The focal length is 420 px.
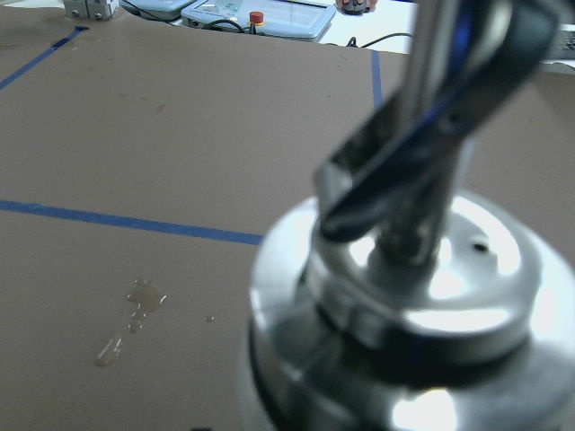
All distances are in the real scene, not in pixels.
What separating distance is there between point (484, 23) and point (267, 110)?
1.141ft

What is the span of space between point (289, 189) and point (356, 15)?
0.85 metres

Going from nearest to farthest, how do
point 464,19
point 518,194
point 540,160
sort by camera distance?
point 464,19, point 518,194, point 540,160

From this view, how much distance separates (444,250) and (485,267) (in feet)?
0.05

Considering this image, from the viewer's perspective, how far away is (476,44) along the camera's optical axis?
0.11m

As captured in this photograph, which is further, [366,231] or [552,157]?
[552,157]

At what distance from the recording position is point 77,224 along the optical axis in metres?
0.30

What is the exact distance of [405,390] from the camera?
0.436 feet

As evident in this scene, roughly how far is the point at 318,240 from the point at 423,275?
0.132 feet

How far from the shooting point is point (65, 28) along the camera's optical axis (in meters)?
0.56

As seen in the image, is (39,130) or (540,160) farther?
(540,160)

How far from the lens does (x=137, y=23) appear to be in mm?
584

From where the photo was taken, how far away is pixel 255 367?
166mm

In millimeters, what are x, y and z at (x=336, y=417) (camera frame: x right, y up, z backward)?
(15, -65, -131)

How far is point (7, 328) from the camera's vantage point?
9.15 inches

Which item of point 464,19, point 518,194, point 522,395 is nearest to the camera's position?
point 464,19

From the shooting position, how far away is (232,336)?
0.24m

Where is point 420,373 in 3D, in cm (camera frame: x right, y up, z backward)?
(4.3, -5.2, -13.5)

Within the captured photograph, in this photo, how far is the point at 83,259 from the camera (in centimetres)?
27.3

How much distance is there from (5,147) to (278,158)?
0.770ft

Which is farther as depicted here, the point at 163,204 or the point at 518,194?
the point at 518,194

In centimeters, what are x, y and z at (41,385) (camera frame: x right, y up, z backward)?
(-12.6, -8.7, -21.0)

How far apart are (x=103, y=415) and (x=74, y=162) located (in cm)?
22.3
